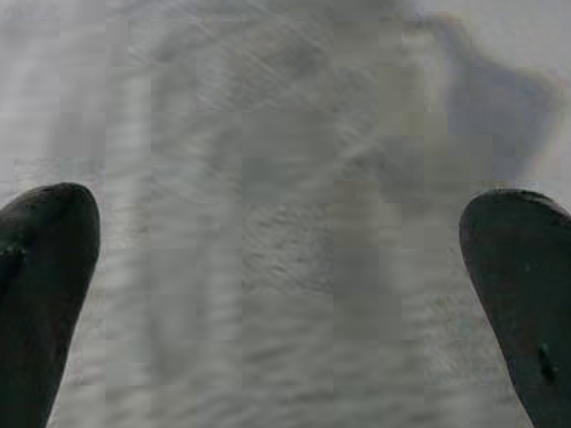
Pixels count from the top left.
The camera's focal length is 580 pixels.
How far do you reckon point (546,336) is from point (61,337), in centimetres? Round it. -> 7
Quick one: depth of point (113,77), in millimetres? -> 522
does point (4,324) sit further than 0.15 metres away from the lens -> no
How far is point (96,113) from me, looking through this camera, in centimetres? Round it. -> 49
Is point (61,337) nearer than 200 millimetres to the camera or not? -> yes
